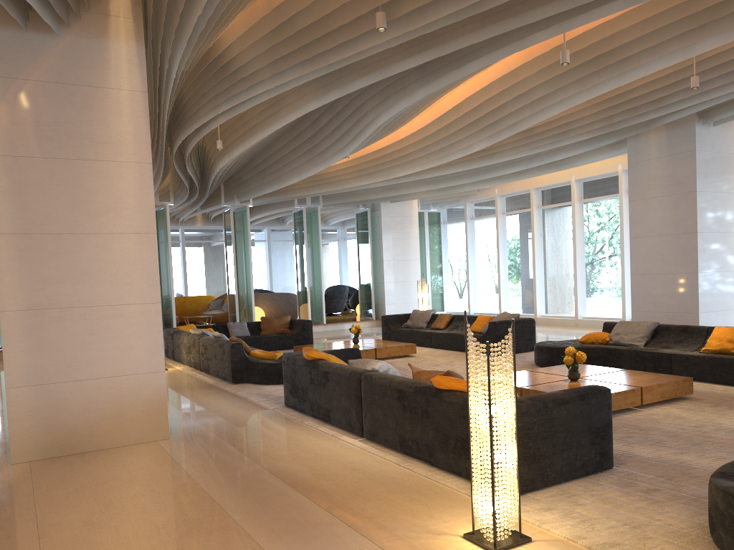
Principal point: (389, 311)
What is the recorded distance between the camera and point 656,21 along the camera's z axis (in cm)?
635

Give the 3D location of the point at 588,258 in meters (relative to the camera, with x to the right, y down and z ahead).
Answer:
(4.71, -1.25, 15.04)

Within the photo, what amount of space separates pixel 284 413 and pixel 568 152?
26.2ft

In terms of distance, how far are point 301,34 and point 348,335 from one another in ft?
33.4

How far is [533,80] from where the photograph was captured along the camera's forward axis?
8148mm

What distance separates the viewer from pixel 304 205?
17234mm

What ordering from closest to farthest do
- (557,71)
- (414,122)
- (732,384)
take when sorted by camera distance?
1. (732,384)
2. (557,71)
3. (414,122)

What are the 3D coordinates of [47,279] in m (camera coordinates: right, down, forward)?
(-2.84, -0.27, 5.28)

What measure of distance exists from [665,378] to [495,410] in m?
4.06

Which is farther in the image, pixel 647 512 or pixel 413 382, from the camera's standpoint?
pixel 413 382

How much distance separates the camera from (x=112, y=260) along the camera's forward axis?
553 cm

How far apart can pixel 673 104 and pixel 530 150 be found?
307 cm

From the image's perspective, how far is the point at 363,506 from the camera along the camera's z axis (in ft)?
12.7

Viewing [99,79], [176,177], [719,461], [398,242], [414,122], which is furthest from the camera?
[398,242]

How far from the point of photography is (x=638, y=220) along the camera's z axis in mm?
10663

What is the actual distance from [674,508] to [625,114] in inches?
289

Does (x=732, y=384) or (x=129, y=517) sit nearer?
(x=129, y=517)

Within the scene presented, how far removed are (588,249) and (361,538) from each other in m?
12.9

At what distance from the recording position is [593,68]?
7357 millimetres

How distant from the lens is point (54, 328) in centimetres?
532

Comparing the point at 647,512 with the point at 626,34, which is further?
the point at 626,34

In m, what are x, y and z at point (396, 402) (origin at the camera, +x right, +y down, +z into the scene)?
(0.05, 0.70, 4.90)

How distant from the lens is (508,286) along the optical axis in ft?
57.4
